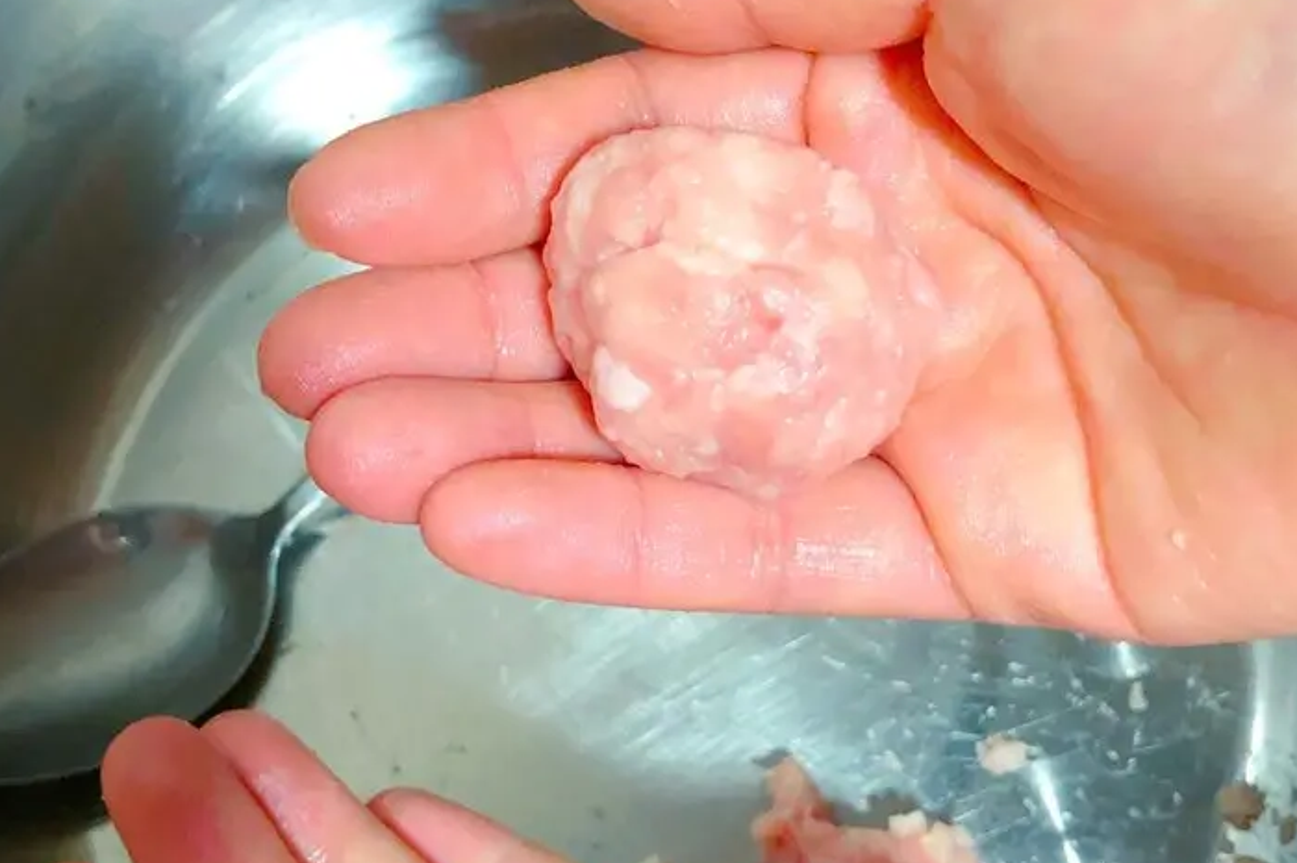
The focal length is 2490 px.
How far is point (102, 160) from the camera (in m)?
0.35
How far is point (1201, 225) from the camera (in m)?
0.28
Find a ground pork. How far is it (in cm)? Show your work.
Pixel: (734, 306)
Edges: (564, 184), (894, 425)
Size in pixels = √((894 − 564)² + (425 − 184)²) = 409 px
Real size ≈ 4.9 cm
Distance = focal length × real size / size in pixels = 2490 × 4.9 / 409 = 29.8 cm
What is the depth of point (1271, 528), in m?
0.29
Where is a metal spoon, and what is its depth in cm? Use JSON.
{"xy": [86, 643], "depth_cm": 33.2}
